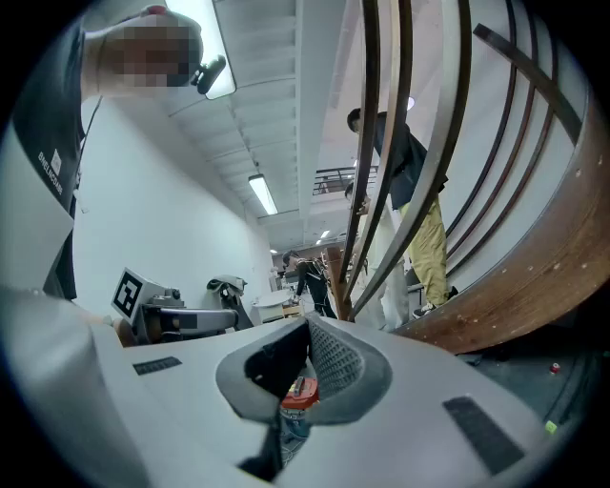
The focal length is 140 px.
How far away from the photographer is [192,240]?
1110mm

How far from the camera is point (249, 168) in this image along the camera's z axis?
1868 mm

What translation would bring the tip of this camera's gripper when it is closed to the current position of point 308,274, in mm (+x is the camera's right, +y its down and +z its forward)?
(19, 418, 2011)

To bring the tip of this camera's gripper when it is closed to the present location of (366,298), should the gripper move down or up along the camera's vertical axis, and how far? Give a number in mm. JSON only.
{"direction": "down", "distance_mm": 321}

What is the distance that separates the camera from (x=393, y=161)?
0.429m

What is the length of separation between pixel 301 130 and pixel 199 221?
140.1 cm

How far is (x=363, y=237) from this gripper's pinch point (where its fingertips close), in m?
0.728

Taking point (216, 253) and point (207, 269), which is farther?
point (216, 253)

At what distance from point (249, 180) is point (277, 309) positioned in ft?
5.671

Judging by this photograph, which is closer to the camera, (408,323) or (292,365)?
(292,365)

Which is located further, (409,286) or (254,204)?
(254,204)

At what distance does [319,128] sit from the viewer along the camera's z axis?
1.243m

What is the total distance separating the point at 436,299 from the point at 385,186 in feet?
2.694

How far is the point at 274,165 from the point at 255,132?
0.652 m

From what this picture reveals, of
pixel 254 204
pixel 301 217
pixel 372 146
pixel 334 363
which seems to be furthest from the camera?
pixel 301 217

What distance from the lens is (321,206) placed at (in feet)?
12.274

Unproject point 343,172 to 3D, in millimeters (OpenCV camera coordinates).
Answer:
(1158, -2299, 4278)

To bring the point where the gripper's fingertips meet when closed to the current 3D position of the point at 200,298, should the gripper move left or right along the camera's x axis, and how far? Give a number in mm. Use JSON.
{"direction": "left", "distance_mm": 926}

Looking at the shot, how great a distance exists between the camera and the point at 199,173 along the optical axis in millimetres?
1317

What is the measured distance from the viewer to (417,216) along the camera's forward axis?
38.2cm

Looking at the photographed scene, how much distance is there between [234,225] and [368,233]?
2117 millimetres

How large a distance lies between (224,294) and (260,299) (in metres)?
1.161

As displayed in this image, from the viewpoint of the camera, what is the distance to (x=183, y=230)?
1.015 metres

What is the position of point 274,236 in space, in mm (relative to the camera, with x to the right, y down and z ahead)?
(-1072, -220, 4669)

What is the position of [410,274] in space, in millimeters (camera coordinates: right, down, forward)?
(1487, 456, 1805)

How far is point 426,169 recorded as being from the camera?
29.7 centimetres

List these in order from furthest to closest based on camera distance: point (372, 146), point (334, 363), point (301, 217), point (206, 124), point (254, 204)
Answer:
1. point (301, 217)
2. point (254, 204)
3. point (206, 124)
4. point (372, 146)
5. point (334, 363)
